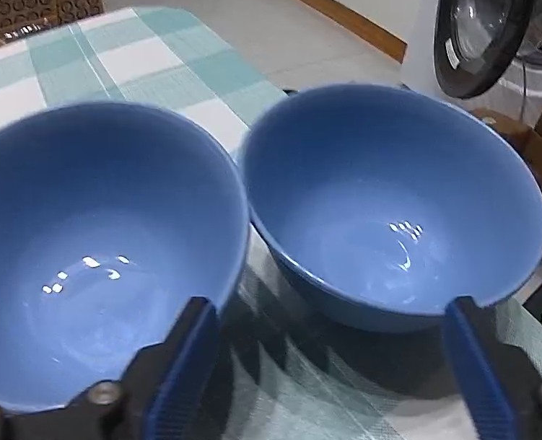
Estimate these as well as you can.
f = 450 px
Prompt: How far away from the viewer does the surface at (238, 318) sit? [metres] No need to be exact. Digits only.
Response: 0.26

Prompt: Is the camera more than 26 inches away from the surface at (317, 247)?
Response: no

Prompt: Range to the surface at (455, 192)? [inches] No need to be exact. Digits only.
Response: 11

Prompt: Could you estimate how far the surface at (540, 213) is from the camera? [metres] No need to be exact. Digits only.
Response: 0.21

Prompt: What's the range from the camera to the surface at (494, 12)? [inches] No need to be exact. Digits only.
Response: 34

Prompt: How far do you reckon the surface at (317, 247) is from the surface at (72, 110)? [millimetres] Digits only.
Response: 172

